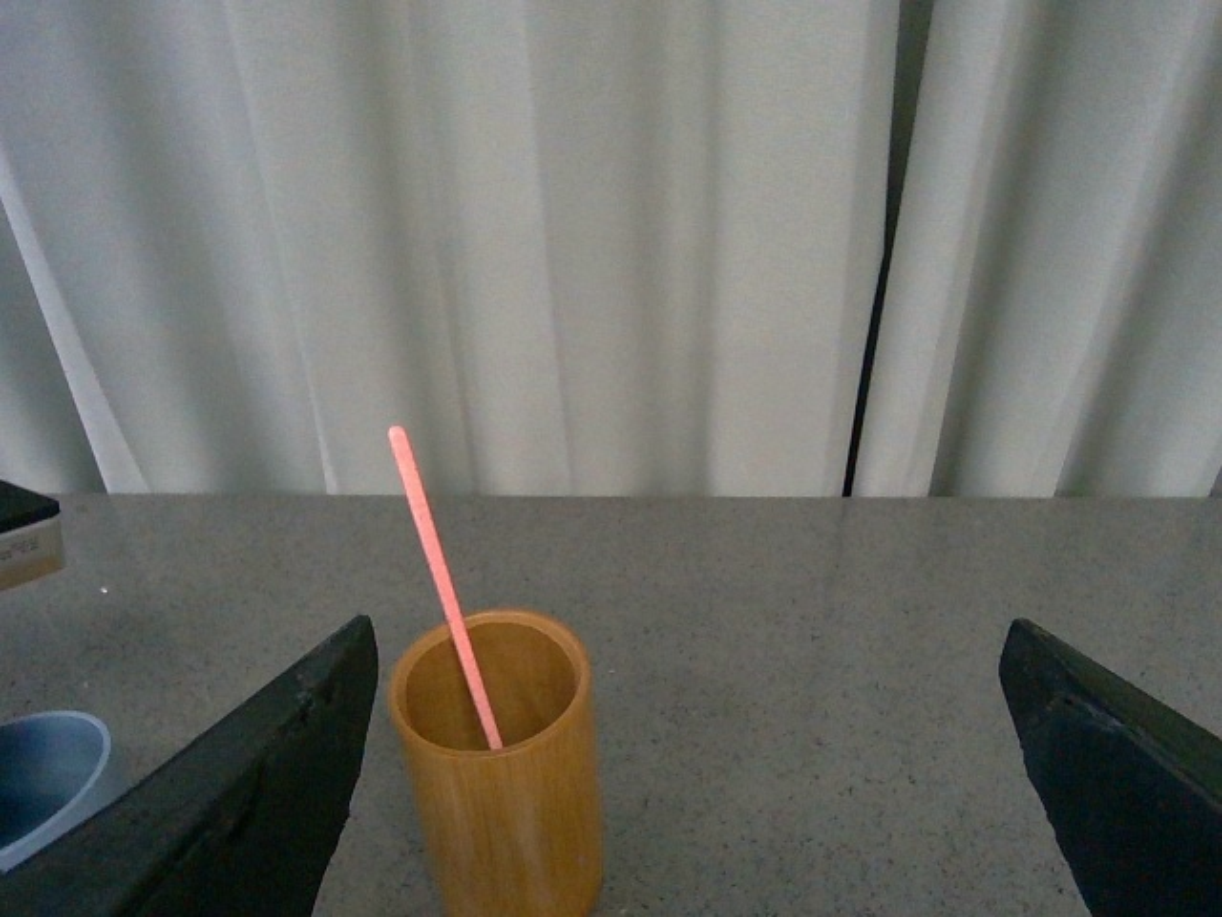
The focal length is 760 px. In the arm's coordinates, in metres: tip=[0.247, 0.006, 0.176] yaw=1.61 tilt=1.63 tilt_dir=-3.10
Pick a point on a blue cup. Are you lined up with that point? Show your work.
Blue cup: at (39, 772)
Where the gripper would land if lowered straight down: below the picture
Offset right in the picture ≈ -0.250 m
Offset up in the picture ≈ 0.141 m
Picture right, in the arm's axes = (cos(yaw), sin(yaw)) = (cos(1.61), sin(1.61)) = (-0.039, 0.999)
Picture up, in the arm's axes = (-sin(yaw), cos(yaw)) = (-0.999, -0.039)
Move = offset right * picture right + offset up * picture up = -0.250 * (-0.039, 0.999) + 0.141 * (-0.999, -0.039) = (-0.131, -0.255) m
Target = tip + move = (0.247, 0.006) + (-0.131, -0.255) = (0.116, -0.249) m
Length of the move = sqrt((-0.131)^2 + (-0.255)^2) = 0.287 m
Lined up (within 0.02 m)? 0.287 >= 0.02, so no
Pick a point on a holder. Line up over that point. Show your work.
Holder: at (506, 822)
Where the gripper would land if lowered straight down: below the picture
Offset right in the picture ≈ -0.051 m
Offset up in the picture ≈ 0.106 m
Picture right, in the arm's axes = (cos(yaw), sin(yaw)) = (cos(1.61), sin(1.61)) = (-0.039, 0.999)
Picture up, in the arm's axes = (-sin(yaw), cos(yaw)) = (-0.999, -0.039)
Move = offset right * picture right + offset up * picture up = -0.051 * (-0.039, 0.999) + 0.106 * (-0.999, -0.039) = (-0.104, -0.055) m
Target = tip + move = (0.247, 0.006) + (-0.104, -0.055) = (0.143, -0.049) m
Length of the move = sqrt((-0.104)^2 + (-0.055)^2) = 0.118 m
Lined up before moving (within 0.02 m)? 0.118 >= 0.02, so no
